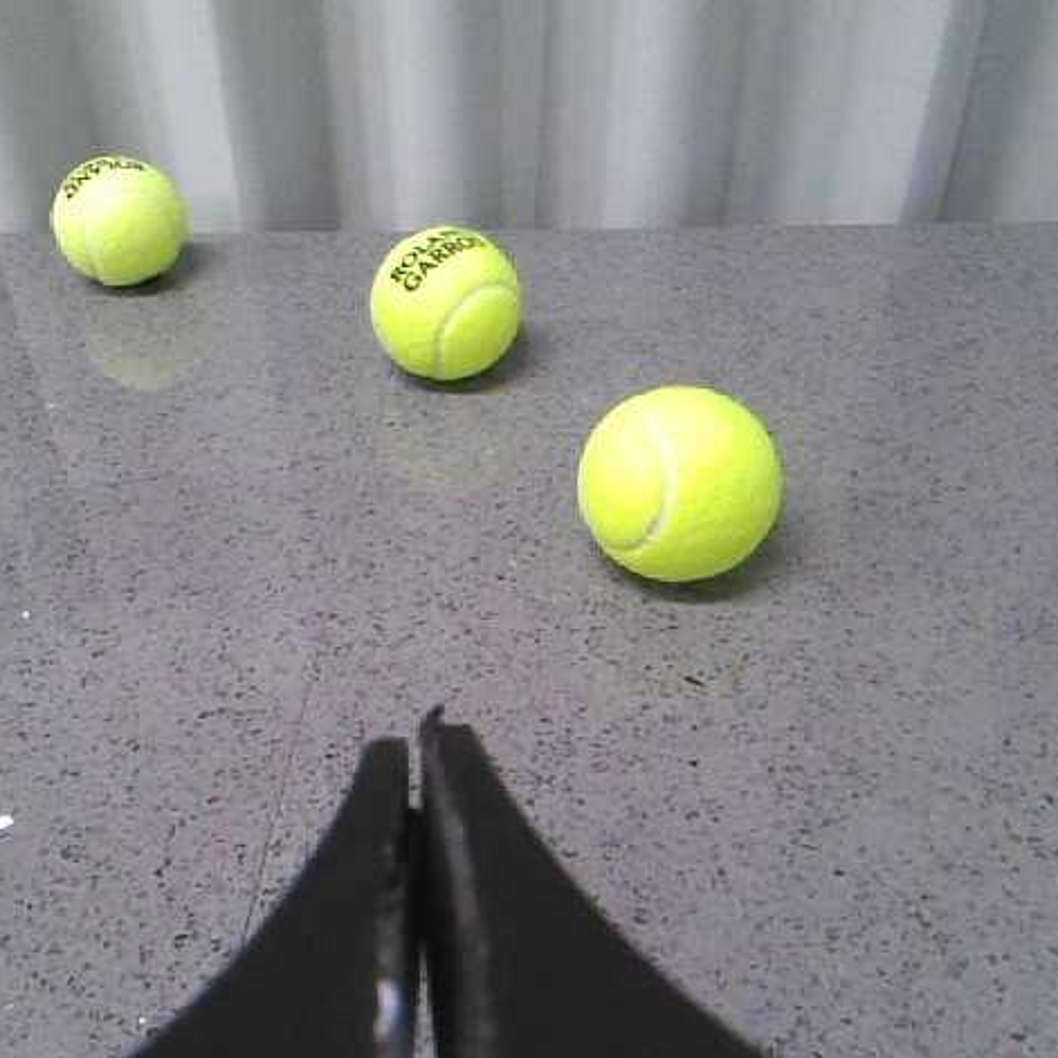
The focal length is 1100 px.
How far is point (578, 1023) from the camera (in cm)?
6.5
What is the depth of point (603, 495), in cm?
36.8
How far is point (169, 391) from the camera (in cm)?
51.7
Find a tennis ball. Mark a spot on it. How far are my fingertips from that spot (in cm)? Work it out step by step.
Where the fingertips would meet: pixel (430, 816), depth ≈ 11.7 cm
Tennis ball: pixel (681, 472), depth ≈ 35.0 cm
Ahead = object depth - fingertip depth = 35.0 - 11.7 = 23.3 cm
Right of the fingertips ≈ 8.6 cm
Down from the fingertips ≈ -4.5 cm
Total distance = √(ahead² + right² + down²) = √(23.3² + 8.6² + (-4.5)²) = 25.2 cm
